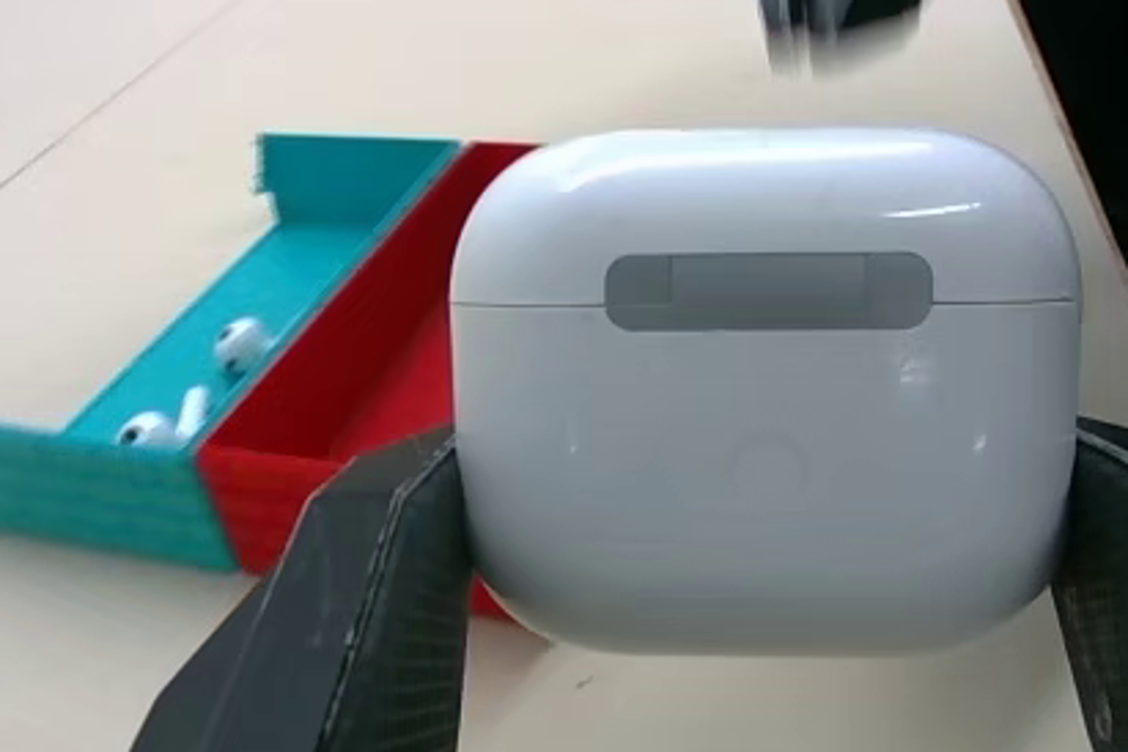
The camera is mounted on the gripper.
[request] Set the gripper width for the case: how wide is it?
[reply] Maybe 5 centimetres.
